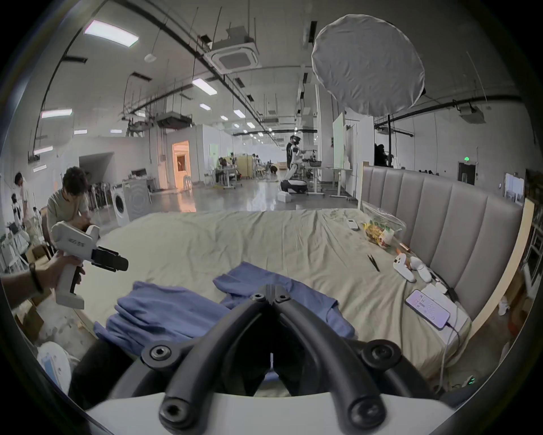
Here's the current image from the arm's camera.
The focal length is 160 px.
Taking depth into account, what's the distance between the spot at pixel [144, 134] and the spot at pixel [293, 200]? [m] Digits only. 7.87
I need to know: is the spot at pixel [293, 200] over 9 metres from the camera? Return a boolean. False
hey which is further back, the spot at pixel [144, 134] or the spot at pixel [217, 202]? spot at pixel [144, 134]
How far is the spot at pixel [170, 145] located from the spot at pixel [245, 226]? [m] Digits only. 8.18
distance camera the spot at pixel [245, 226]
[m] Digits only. 0.94
